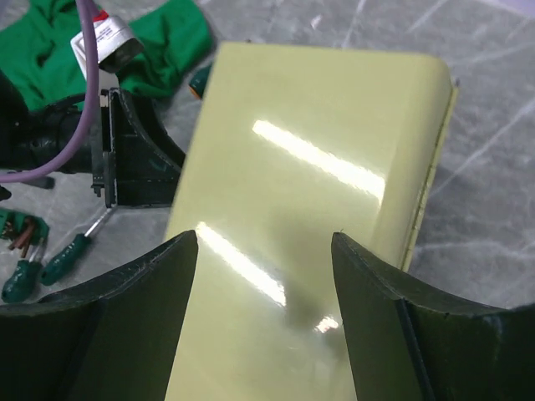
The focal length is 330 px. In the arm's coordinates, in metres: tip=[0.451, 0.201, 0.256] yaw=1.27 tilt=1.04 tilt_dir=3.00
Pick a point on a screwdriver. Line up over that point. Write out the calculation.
Screwdriver: pixel (62, 263)
Spot straight below the gripper: (283, 240)
Gap right in the picture ≈ -0.353 m
Gap up in the picture ≈ -0.029 m
Picture right, in the arm's axes = (cos(yaw), sin(yaw)) = (cos(1.27), sin(1.27)) = (0.296, 0.955)
Picture up, in the arm's axes = (-sin(yaw), cos(yaw)) = (-0.955, 0.296)
Move = gap right · picture right + gap up · picture up = -0.353 · (0.296, 0.955) + (-0.029) · (-0.955, 0.296) = (-0.077, -0.346) m
Target = tip + move = (0.451, 0.201) + (-0.077, -0.346) = (0.374, -0.145) m
Length of the move = √((-0.077)² + (-0.346)²) = 0.354 m
Lined up before the move (within 0.02 m)? 0.354 ≥ 0.02, so no
